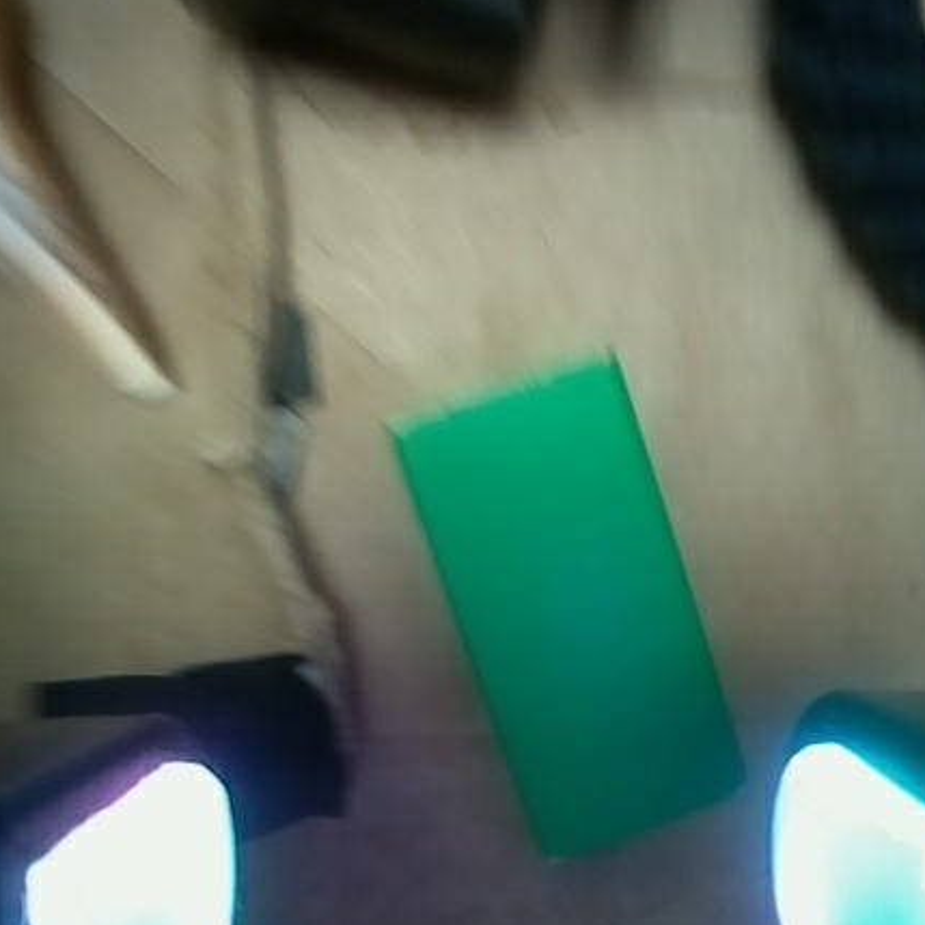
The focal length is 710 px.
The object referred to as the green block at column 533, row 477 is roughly 6 cm long.
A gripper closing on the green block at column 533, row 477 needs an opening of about 3 cm.
